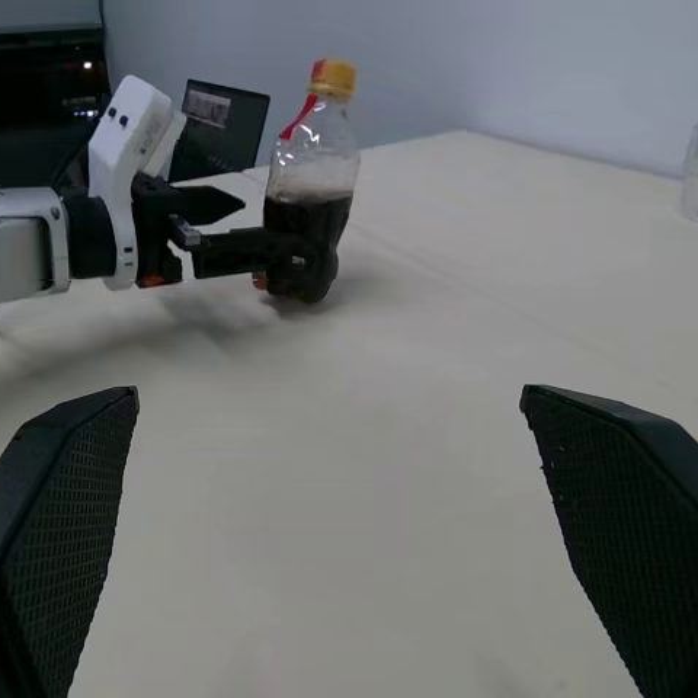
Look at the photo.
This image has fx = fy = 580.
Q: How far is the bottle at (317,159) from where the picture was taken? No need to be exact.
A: It's 37 centimetres away.
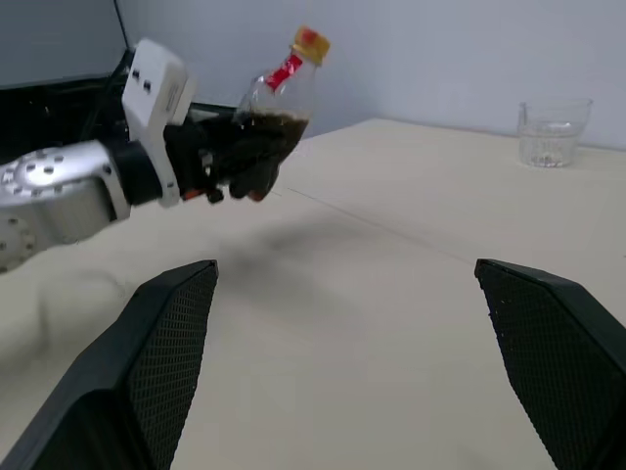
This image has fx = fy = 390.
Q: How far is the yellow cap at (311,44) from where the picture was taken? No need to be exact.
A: It's 31 centimetres away.
